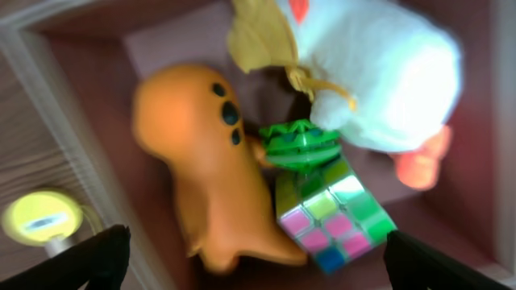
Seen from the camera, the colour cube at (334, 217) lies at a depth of 16.3 cm.
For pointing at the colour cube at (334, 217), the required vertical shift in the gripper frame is down.
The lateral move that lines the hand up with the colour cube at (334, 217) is 4.8 cm right.
